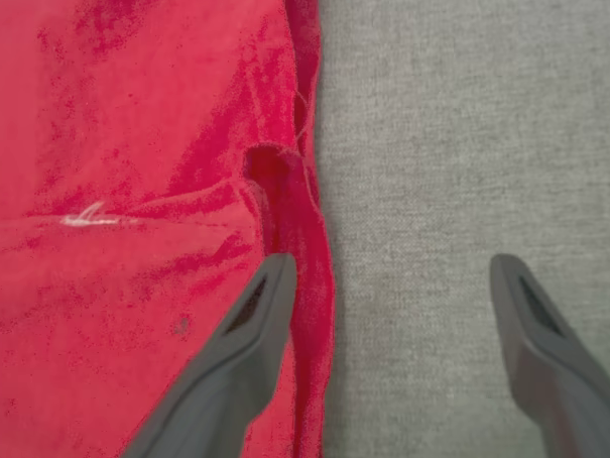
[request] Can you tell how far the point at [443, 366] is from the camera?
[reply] approximately 5.1 inches
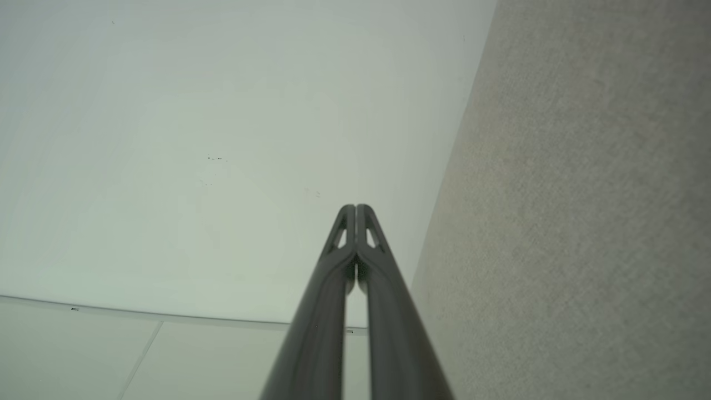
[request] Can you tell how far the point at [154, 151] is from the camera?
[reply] approximately 24.8 inches
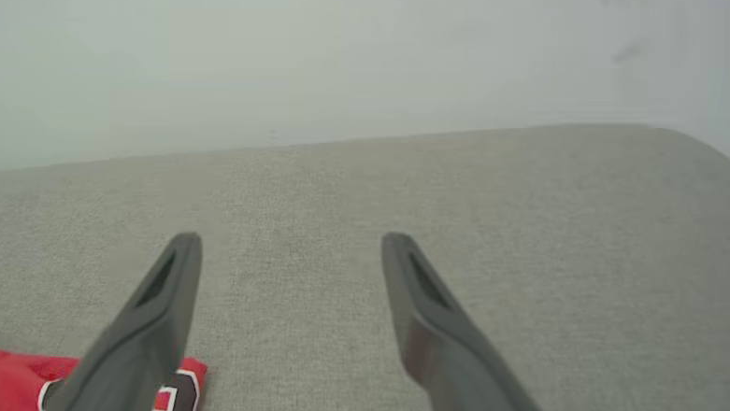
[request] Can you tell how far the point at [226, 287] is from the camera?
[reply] approximately 12.1 inches
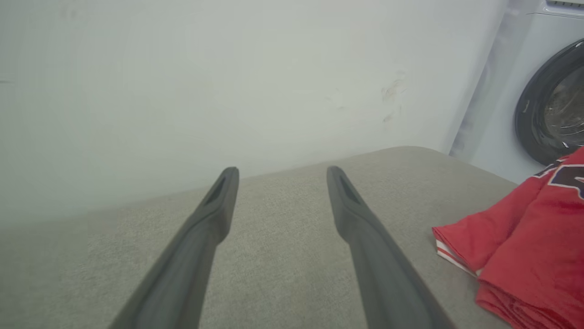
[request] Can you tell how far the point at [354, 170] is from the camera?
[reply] approximately 17.1 inches
